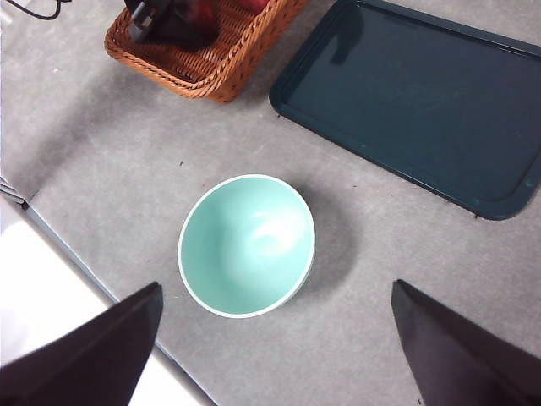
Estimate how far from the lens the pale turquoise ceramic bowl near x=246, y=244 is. around 36.6 cm
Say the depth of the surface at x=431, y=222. around 32.4 cm
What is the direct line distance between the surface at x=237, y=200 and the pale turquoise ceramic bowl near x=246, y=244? around 4.7 cm
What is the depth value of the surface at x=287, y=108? around 40.6 cm
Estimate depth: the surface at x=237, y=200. around 35.0 cm
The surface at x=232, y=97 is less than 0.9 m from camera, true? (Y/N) Y
